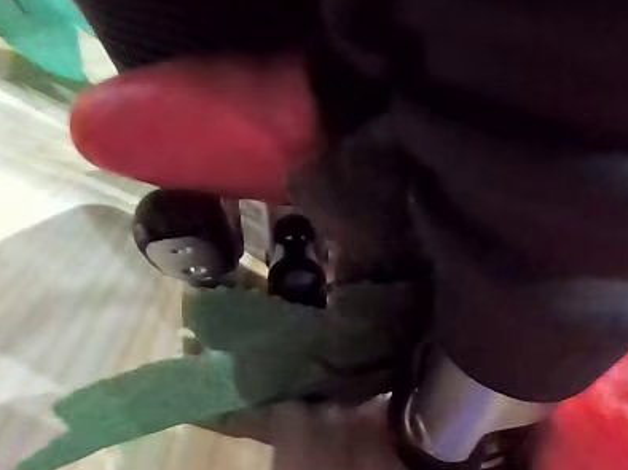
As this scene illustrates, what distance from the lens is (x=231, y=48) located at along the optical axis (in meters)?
0.079

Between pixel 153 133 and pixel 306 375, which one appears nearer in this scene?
pixel 153 133

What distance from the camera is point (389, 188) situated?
2.86 inches

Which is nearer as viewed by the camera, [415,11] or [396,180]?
[415,11]

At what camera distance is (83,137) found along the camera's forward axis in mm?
83

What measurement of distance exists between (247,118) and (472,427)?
0.062 meters

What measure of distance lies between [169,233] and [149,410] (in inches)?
1.42

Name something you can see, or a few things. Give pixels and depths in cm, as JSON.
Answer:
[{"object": "carrot", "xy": [188, 123], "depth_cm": 8.1}]

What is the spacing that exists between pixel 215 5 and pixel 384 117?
27mm

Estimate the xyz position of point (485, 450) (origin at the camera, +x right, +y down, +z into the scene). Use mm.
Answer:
(35, 44, 89)

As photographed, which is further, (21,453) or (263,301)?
(263,301)

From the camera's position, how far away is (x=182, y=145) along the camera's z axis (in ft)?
0.268

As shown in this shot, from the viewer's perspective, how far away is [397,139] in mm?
66

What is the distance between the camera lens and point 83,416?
88mm

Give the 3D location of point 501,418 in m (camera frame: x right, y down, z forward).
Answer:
(0.031, 0.030, 0.074)

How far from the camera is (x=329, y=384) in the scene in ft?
0.373

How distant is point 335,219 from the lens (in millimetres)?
80

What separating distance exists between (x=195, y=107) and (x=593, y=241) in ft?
0.196
